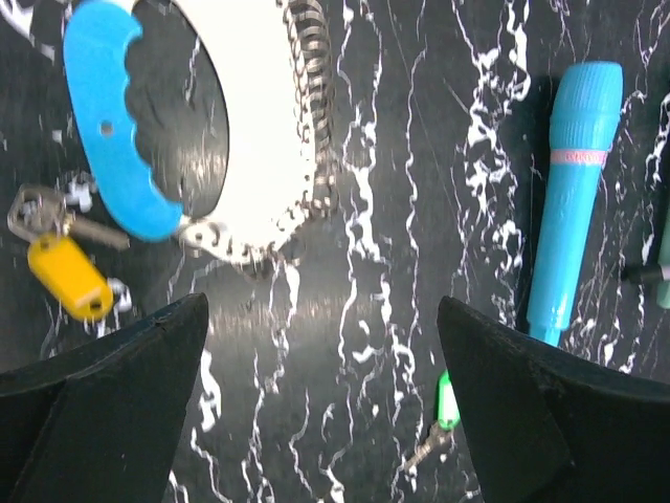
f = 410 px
Should the TCP slide left or right to align with the yellow key at column 57, row 261? left
Looking at this frame, how far are the fingertips from the metal key at column 38, row 212? (in cm) 15.5
How far forward along the gripper's pointing direction does the bare silver key at column 438, row 435 sit relative to the gripper's fingertips? (in cm) 2.0
Give the horizontal offset in the image from the fingertips to the bare silver key at column 438, row 435. (in cm) right by 9.3
Find the distance between the yellow key at column 57, row 261 and the camera. (in cm) 20.4
